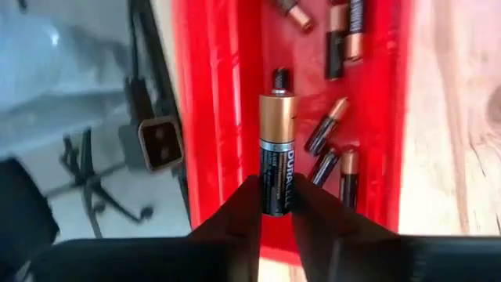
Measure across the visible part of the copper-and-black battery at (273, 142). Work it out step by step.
Real size ≈ 1.2 cm
Edge pixels: (260, 142), (293, 142)
Size in the image = 293 - 260 = 33 px
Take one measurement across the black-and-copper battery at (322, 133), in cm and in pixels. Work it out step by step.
Real size ≈ 5.0 cm
Edge pixels: (310, 153), (345, 97)
Size in the image = √((345 - 310)² + (153 - 97)²) = 66 px
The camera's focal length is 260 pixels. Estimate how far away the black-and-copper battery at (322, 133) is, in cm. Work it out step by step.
Distance from the camera = focal length × real size / size in the image = 260 × 5.0 / 66 = 19.7 cm
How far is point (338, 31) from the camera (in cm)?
18.1
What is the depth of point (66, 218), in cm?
40.5
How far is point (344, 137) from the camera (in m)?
0.199
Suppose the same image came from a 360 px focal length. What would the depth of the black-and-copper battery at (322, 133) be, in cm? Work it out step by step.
Distance from the camera = focal length × real size / size in the image = 360 × 5.0 / 66 = 27.3 cm
